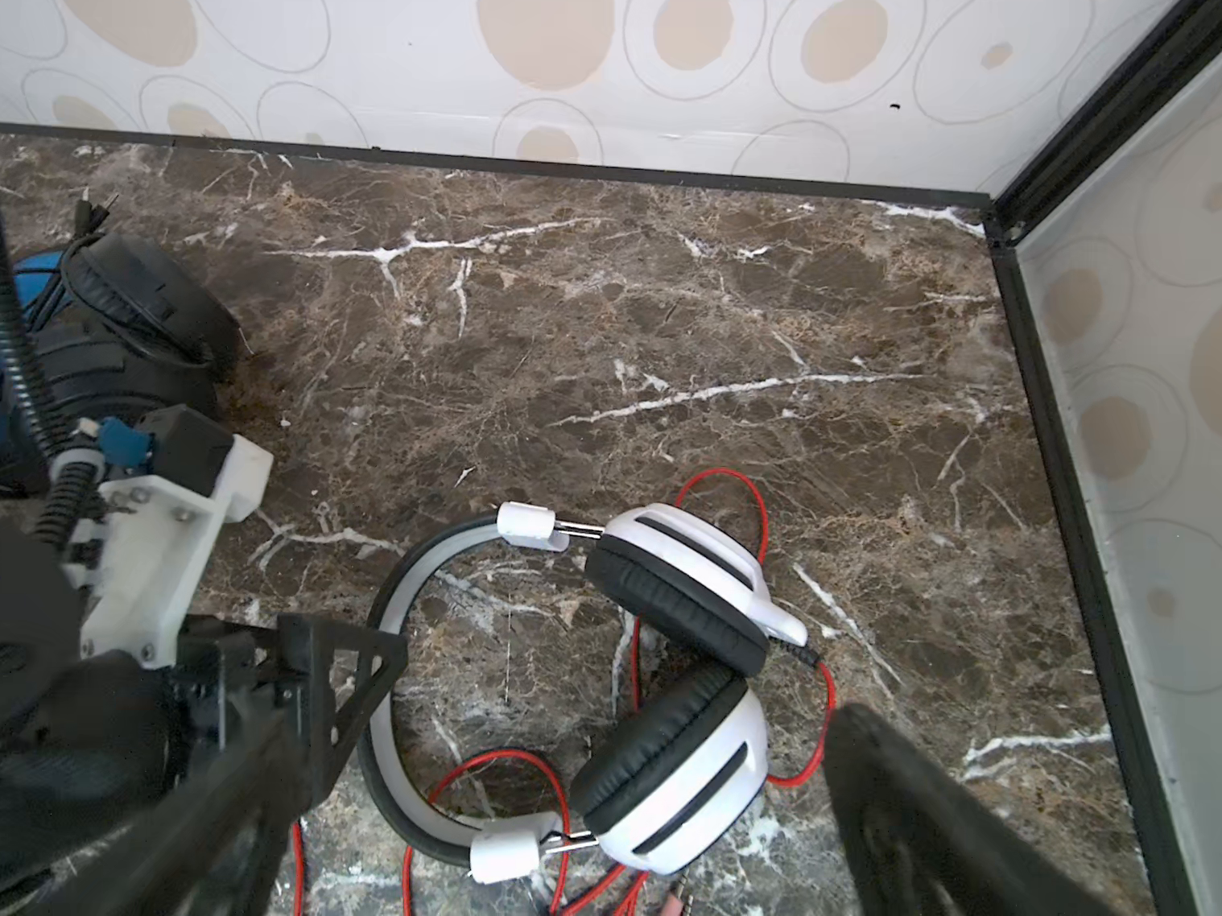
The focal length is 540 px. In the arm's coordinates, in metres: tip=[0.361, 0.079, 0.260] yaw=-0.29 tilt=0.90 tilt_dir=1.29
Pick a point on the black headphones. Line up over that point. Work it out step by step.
Black headphones: pixel (671, 780)
Going straight down, the gripper lands at: (565, 707)
Error right in the image: about 0.044 m
Error up in the image: about -0.024 m
Image right, in the arm's axes = (cos(yaw), sin(yaw)) = (cos(-0.29), sin(-0.29)) = (0.958, -0.286)
Image up, in the arm's axes = (-sin(yaw), cos(yaw)) = (0.286, 0.958)
Move = error right * image right + error up * image up = 0.044 * (0.958, -0.286) + (-0.024) * (0.286, 0.958) = (0.035, -0.036) m
New position = tip + move = (0.361, 0.079) + (0.035, -0.036) = (0.396, 0.043) m
Length of the move = sqrt(0.035^2 + (-0.036)^2) = 0.050 m
Already lined up (within 0.02 m)? 0.050 >= 0.02, so no
